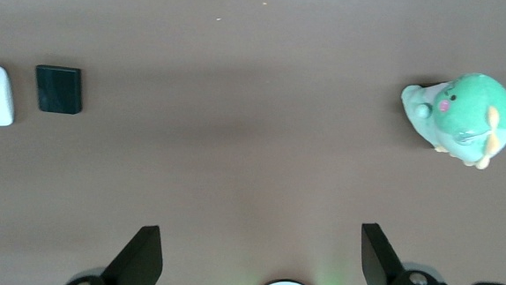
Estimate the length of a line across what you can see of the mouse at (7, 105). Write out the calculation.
Physical size ≈ 9.7 cm
Edges: (7, 74), (7, 125)
Size in pixels = 125 - 74 = 51 px
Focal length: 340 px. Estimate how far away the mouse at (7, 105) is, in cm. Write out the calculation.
Distance = focal length * physical size / size in pixels = 340 * 9.7 / 51 = 64.7 cm
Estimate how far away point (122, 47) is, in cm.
59.9
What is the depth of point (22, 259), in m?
0.717
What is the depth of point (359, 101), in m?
0.620
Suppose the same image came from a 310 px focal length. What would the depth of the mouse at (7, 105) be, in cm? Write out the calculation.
Distance = focal length * physical size / size in pixels = 310 * 9.7 / 51 = 59.0 cm
